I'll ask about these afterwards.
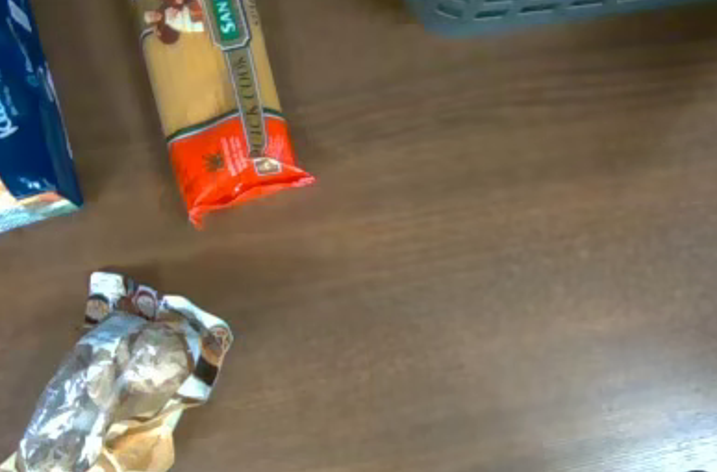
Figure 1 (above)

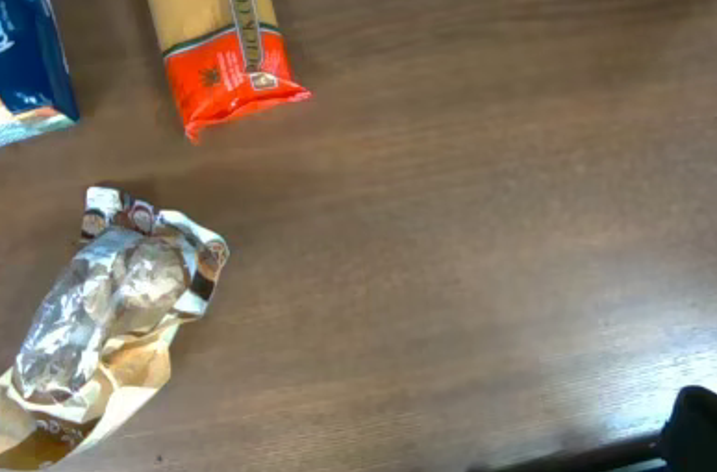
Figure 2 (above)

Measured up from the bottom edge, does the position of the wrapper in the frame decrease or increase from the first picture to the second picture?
increase
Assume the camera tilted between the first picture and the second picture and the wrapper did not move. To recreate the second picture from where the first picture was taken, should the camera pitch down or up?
down
